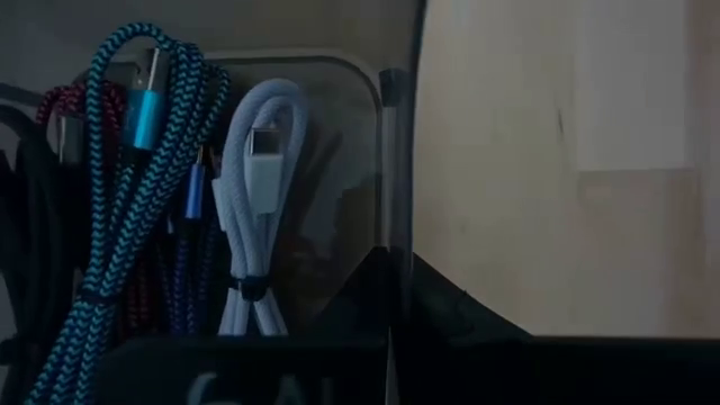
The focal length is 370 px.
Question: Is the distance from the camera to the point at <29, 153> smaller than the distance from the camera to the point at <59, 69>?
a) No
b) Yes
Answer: b

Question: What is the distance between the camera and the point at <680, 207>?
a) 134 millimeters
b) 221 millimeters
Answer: a

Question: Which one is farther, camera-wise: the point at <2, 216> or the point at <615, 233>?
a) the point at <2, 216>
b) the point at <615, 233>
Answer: b

